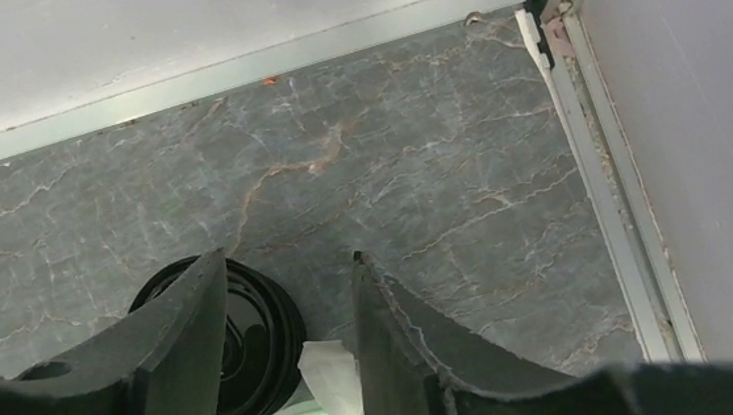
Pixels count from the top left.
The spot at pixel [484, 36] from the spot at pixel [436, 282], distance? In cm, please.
about 15.6 cm
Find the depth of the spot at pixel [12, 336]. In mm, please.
about 355 mm
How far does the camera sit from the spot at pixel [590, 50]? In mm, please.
about 369 mm
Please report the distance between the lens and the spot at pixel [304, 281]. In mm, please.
about 347 mm
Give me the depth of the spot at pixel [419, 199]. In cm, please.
about 35.1 cm
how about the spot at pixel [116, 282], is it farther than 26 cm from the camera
yes
